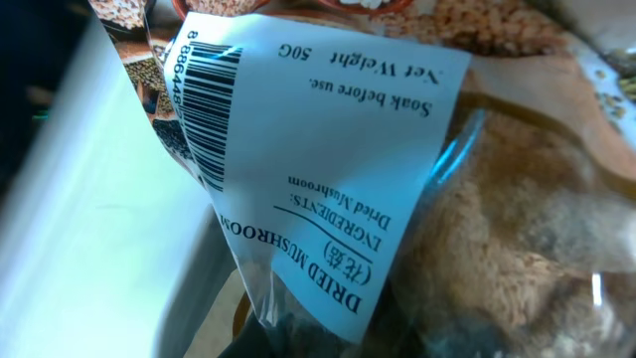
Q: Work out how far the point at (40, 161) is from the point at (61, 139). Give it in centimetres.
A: 3.4 centimetres
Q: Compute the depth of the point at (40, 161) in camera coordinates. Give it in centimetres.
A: 34.8 centimetres
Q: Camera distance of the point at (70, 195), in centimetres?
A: 34.2 centimetres
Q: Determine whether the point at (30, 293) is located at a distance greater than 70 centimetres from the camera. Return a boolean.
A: false
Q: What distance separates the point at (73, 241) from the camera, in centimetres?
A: 34.1 centimetres
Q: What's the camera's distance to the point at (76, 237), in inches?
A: 13.4 inches
